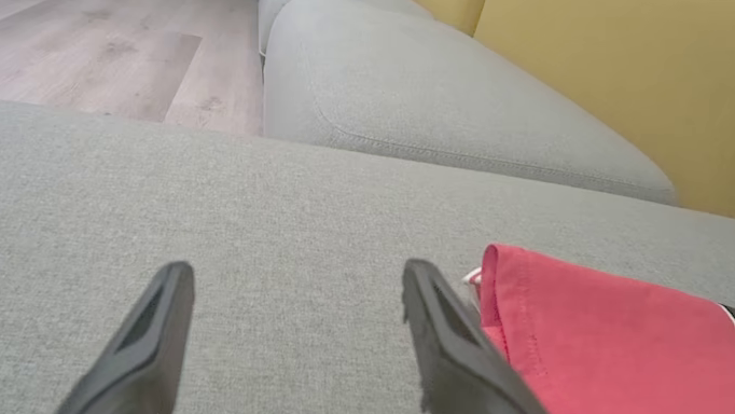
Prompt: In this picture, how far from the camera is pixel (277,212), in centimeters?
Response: Somewhere near 33.2 cm.

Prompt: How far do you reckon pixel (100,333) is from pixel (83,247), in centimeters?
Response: Looks like 6.5 cm.

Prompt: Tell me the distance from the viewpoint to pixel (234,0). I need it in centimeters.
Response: The depth is 324.0 cm.

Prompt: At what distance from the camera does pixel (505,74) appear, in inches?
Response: Depth: 40.7 in.

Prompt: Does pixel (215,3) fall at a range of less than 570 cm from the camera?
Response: Yes

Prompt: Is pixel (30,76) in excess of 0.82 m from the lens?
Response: Yes

